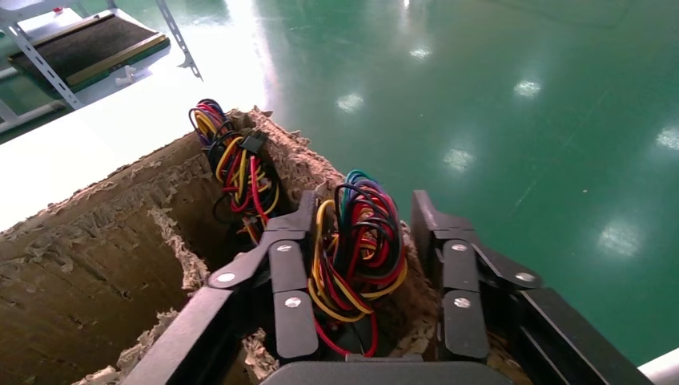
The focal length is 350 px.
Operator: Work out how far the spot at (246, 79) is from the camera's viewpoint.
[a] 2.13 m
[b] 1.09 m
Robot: a
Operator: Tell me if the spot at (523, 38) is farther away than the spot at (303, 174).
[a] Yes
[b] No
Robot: a
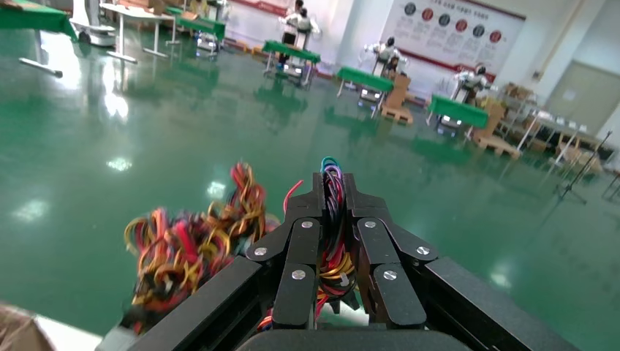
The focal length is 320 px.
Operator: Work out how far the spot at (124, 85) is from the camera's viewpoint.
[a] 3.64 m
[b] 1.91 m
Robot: a
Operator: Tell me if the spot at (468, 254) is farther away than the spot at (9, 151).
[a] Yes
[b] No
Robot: a
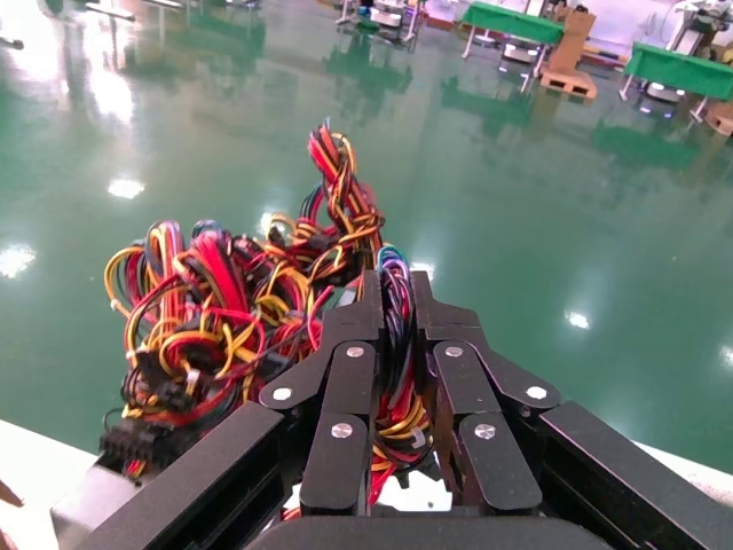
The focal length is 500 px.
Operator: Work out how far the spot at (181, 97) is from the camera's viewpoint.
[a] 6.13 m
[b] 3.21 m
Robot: b
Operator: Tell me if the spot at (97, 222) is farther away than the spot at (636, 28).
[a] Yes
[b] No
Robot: b
